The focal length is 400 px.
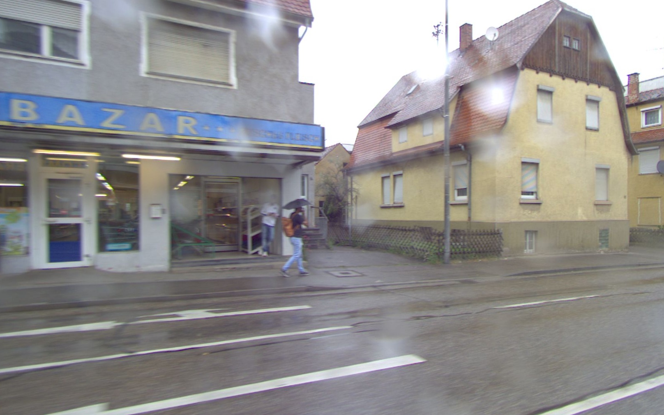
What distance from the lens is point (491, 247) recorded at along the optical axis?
14722 millimetres

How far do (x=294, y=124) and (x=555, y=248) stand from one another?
12976mm

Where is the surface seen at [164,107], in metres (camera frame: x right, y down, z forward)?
(-3.59, -2.06, 8.91)

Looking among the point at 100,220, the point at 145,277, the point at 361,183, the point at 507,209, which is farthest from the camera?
the point at 361,183

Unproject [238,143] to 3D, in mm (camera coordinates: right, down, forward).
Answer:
(-2170, -1438, 9558)

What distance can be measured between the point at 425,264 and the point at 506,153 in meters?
6.24

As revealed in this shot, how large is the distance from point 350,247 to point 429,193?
5.42 m

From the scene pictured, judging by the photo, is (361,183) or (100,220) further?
(361,183)

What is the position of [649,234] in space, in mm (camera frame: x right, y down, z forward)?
(18628, 1508, 23038)

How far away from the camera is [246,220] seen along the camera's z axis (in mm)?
14298

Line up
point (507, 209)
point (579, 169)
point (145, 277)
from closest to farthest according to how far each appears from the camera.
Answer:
point (145, 277) → point (507, 209) → point (579, 169)

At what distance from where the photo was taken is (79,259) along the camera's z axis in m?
9.46

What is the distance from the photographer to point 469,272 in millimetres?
11272

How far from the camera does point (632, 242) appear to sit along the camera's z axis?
22588 millimetres

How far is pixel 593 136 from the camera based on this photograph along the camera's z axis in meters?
18.1

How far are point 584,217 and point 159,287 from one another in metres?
17.3

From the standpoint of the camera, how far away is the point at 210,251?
11.0m

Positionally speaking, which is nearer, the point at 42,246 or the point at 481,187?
the point at 42,246

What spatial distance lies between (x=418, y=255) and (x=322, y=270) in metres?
4.81

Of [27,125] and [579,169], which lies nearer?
[27,125]

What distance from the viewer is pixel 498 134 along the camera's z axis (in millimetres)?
15424

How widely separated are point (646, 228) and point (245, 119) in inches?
973

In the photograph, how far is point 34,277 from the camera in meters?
8.47
